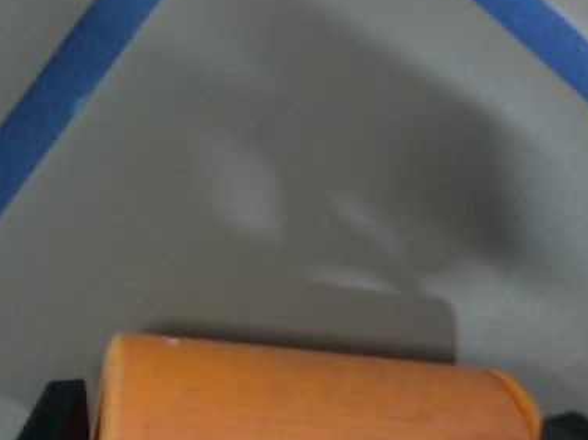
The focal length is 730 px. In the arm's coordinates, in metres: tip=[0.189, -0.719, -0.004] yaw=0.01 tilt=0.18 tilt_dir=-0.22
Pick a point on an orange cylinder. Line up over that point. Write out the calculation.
Orange cylinder: pixel (312, 420)
Spot straight below the gripper: (310, 391)
Error right in the image: about -0.006 m
Error up in the image: about 0.010 m (measured in the arm's xy plane; from this camera angle, the point appears below the landing spot)
Image right, in the arm's axes = (cos(yaw), sin(yaw)) = (cos(0.01), sin(0.01)) = (1.000, 0.010)
Image up, in the arm's axes = (-sin(yaw), cos(yaw)) = (-0.010, 1.000)
Move = error right * image right + error up * image up = -0.006 * (1.000, 0.010) + 0.010 * (-0.010, 1.000) = (-0.006, 0.010) m
New position = tip + move = (0.189, -0.719) + (-0.006, 0.010) = (0.183, -0.709) m
Distance to move = sqrt((-0.006)^2 + 0.010^2) = 0.012 m
Lined up before moving (within 0.02 m)? 0.012 < 0.02, so yes
